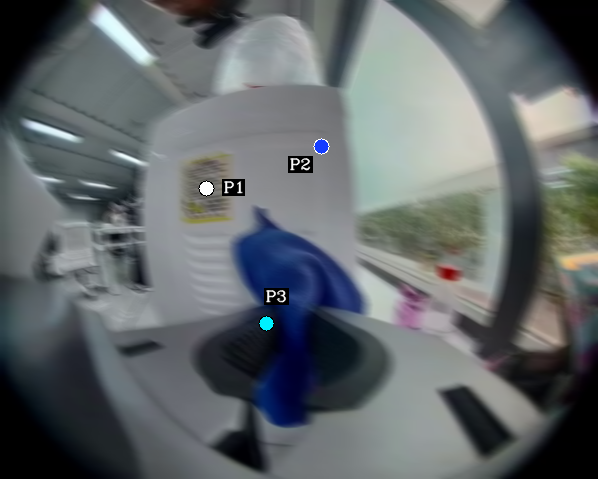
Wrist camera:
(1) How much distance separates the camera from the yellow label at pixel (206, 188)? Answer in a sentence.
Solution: The depth is 0.126 m.
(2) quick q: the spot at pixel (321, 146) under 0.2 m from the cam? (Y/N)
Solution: Y
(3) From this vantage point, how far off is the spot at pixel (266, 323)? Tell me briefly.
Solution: Looks like 0.083 m.
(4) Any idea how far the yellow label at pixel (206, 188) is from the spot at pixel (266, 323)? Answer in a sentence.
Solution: They're about 0.136 m apart.
